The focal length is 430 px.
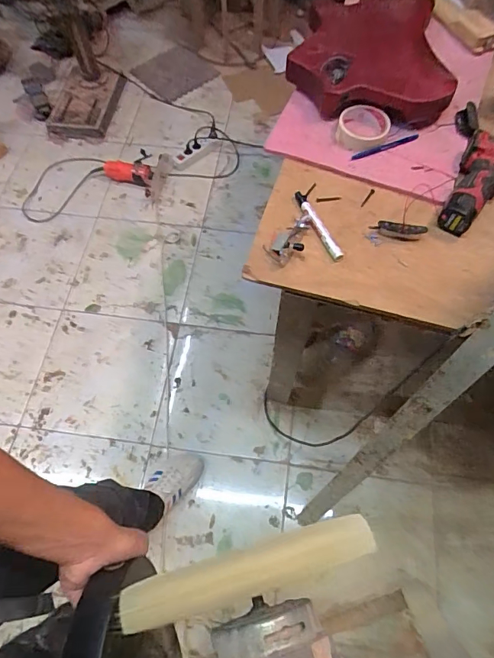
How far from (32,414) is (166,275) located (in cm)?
59.8

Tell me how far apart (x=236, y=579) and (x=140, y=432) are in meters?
0.967

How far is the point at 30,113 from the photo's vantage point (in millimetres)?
1797

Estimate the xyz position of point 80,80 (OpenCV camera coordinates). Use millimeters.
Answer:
(-681, -1016, 1800)

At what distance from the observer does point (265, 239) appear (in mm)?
687

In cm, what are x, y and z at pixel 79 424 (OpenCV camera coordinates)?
(-49.1, 27.8, 127.0)

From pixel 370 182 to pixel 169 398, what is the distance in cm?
85.2

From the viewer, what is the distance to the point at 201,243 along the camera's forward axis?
155.3 centimetres

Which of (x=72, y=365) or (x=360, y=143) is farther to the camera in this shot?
(x=72, y=365)

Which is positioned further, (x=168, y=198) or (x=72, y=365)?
(x=168, y=198)

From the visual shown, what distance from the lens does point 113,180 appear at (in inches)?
65.16

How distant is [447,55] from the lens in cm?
84.6

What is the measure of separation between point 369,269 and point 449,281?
12.0 centimetres

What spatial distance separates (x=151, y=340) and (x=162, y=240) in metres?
0.391

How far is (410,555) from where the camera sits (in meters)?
1.110

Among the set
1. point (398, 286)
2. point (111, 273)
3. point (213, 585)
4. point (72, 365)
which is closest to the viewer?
point (213, 585)

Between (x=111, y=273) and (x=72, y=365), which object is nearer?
(x=72, y=365)

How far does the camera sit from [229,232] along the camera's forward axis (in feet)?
5.116

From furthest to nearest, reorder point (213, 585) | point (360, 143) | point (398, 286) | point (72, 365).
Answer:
point (72, 365) → point (360, 143) → point (398, 286) → point (213, 585)

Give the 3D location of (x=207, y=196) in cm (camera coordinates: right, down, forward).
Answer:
(-15.1, -50.2, 165.5)

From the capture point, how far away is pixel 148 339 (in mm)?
1394

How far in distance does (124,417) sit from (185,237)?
0.670 m

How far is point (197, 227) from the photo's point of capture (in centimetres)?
159.1
